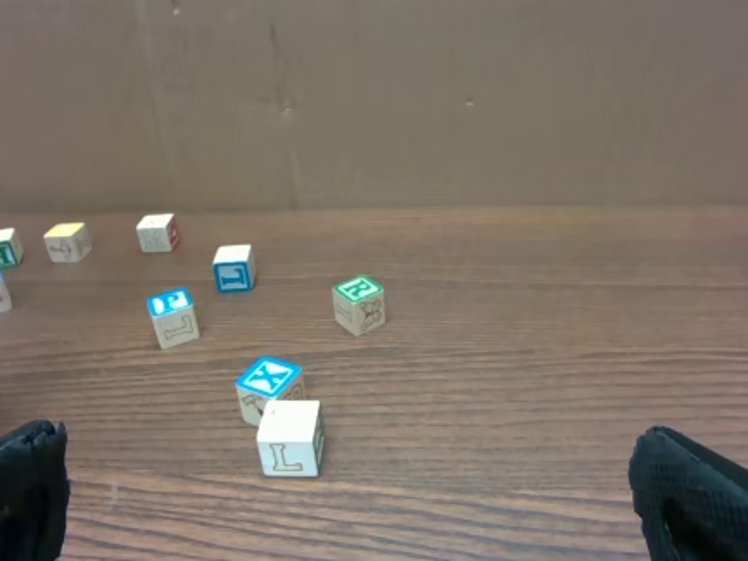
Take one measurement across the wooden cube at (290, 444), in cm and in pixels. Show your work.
Actual span ≈ 3.9 cm
Opposite edges: (290, 401), (290, 475)
Span in pixels = 475 − 401 = 74 px
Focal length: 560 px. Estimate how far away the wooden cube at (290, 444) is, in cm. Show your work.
Distance from the camera = focal length × actual span / span in pixels = 560 × 3.9 / 74 = 29.5 cm
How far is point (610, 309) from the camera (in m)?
0.427
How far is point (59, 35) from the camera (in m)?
0.591
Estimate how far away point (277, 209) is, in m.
0.650
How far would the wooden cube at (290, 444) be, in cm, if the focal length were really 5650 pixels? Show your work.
Distance from the camera = focal length × actual span / span in pixels = 5650 × 3.9 / 74 = 297.8 cm
